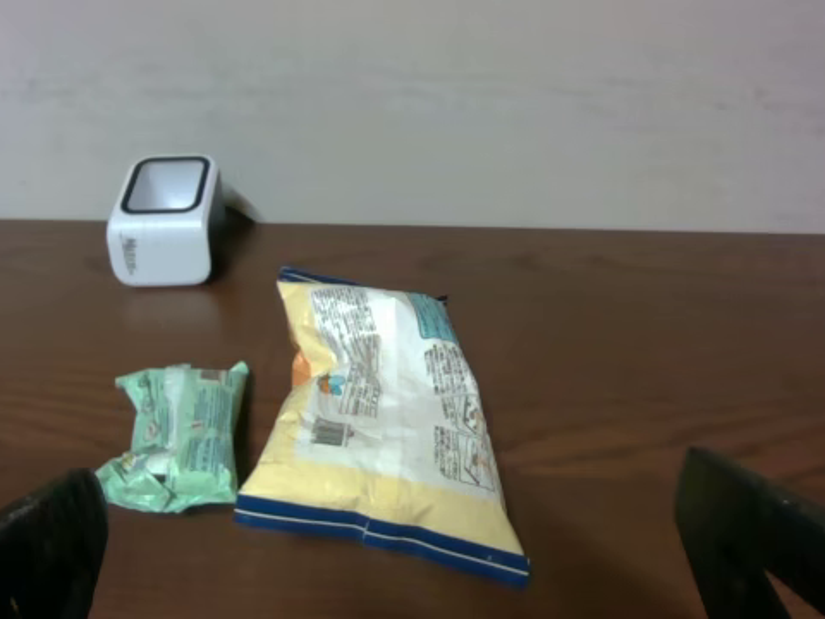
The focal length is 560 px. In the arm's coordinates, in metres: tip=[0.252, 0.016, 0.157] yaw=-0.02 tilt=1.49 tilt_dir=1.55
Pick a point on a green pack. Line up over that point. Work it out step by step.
Green pack: pixel (171, 475)
Going straight down, the gripper lands: below the image
Error right in the image ≈ -0.106 m
Error up in the image ≈ 0.135 m
Image right, in the arm's axes = (cos(yaw), sin(yaw)) = (cos(-0.02), sin(-0.02)) = (1.000, -0.020)
Image up, in the arm's axes = (-sin(yaw), cos(yaw)) = (0.020, 1.000)
Move = error right × image right + error up × image up = -0.106 × (1.000, -0.020) + 0.135 × (0.020, 1.000) = (-0.103, 0.137) m
New position = tip + move = (0.252, 0.016) + (-0.103, 0.137) = (0.149, 0.153) m
Distance to move = √((-0.103)² + 0.137²) = 0.171 m
Lined up before the move (within 0.02 m)? 0.171 ≥ 0.02, so no
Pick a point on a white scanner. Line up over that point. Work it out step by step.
White scanner: pixel (167, 214)
Going straight down, the gripper lands: below the image
Error right in the image ≈ -0.187 m
Error up in the image ≈ 0.394 m
Image right, in the arm's axes = (cos(yaw), sin(yaw)) = (cos(-0.02), sin(-0.02)) = (1.000, -0.020)
Image up, in the arm's axes = (-sin(yaw), cos(yaw)) = (0.020, 1.000)
Move = error right × image right + error up × image up = -0.187 × (1.000, -0.020) + 0.394 × (0.020, 1.000) = (-0.179, 0.398) m
New position = tip + move = (0.252, 0.016) + (-0.179, 0.398) = (0.073, 0.414) m
Distance to move = √((-0.179)² + 0.398²) = 0.436 m
Lined up before the move (within 0.02 m)? 0.436 ≥ 0.02, so no
